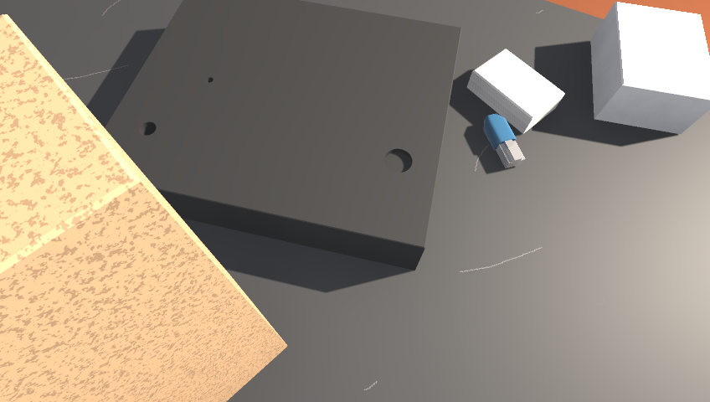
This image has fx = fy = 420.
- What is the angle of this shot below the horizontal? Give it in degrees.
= 63
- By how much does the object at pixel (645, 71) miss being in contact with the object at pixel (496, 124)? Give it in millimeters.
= 65
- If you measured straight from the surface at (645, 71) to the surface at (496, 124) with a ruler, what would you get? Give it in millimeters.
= 97
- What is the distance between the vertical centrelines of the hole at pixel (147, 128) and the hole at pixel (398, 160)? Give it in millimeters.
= 144
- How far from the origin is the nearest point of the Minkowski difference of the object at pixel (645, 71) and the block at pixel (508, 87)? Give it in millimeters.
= 27
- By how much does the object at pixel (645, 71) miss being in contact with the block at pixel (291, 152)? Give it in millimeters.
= 103
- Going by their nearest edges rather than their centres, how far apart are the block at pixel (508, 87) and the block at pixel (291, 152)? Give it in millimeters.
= 14
